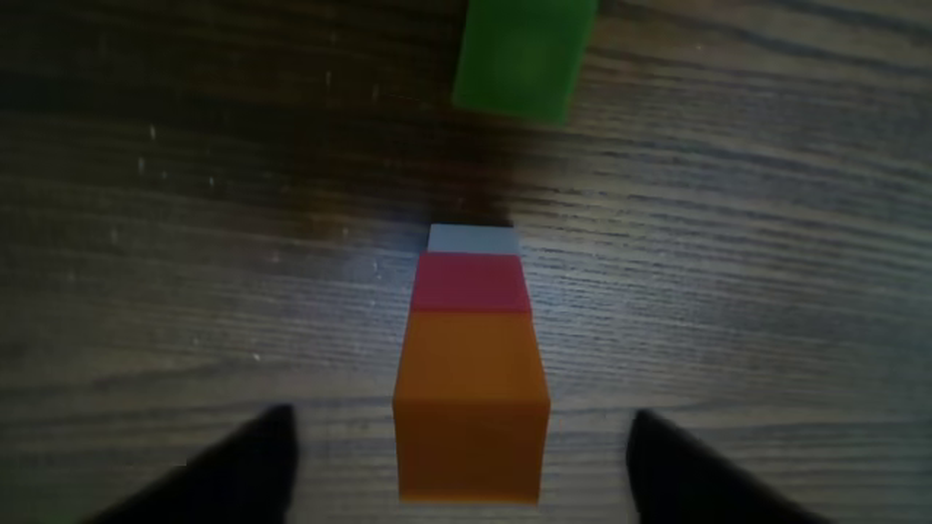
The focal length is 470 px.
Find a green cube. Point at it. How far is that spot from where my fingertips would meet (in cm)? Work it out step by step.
Where the fingertips would meet: pixel (456, 437), depth ~ 9.6 cm
Green cube: pixel (526, 58), depth ~ 9.8 cm
Ahead = object depth - fingertip depth = 9.8 - 9.6 = 0.2 cm
Right of the fingertips ~ 1.5 cm
Down from the fingertips ~ -7.8 cm
Distance = sqrt(ahead**2 + right**2 + down**2) = sqrt(0.2**2 + 1.5**2 + (-7.8)**2) = 7.9 cm
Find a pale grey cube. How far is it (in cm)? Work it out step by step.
Location: (474, 239)
Edge pixels: (429, 237), (518, 241)
Size in pixels = sqrt((518 - 429)**2 + (241 - 237)**2) = 89 px
Physical size ~ 2.6 cm
Depth = focal length * physical size / size in pixels = 470 * 2.6 / 89 = 13.7 cm
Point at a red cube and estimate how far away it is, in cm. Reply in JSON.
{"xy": [469, 284], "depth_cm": 10.8}
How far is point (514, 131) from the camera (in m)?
0.132
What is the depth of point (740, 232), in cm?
14.5
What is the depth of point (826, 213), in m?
0.142
